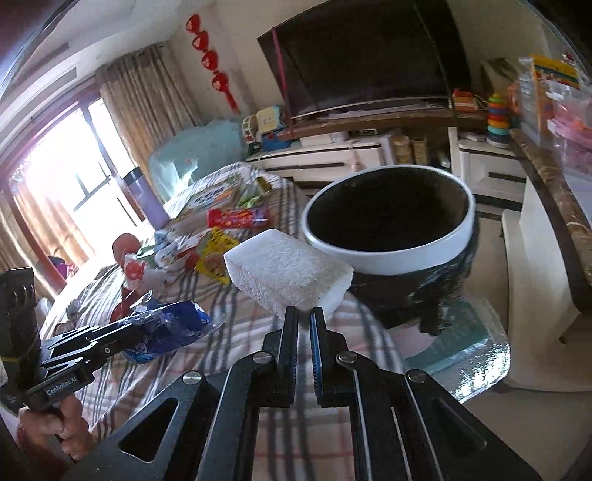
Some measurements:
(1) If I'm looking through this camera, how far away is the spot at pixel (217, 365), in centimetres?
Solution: Roughly 18.2 centimetres
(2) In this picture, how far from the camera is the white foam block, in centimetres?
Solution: Roughly 14.2 centimetres
